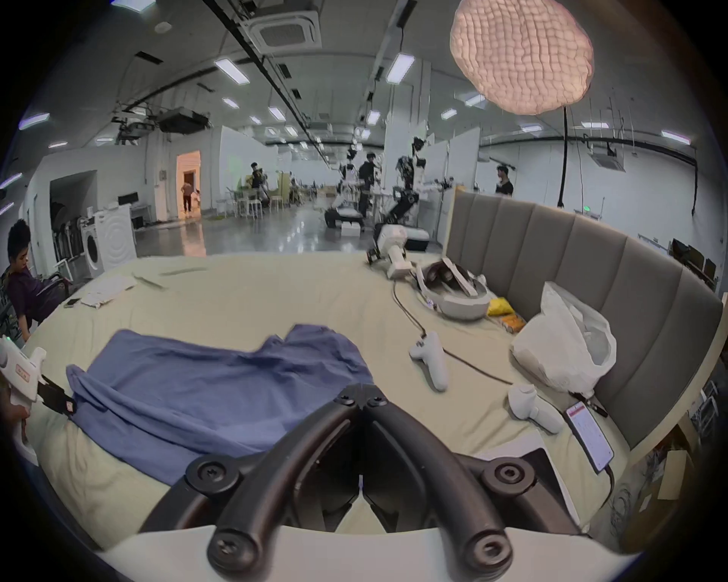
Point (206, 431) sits 0.209 m from the camera.
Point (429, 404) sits 0.306 m from the camera.
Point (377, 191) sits 3.570 m from the camera.
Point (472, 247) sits 0.811 m from the camera.
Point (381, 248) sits 0.821 m from the camera.
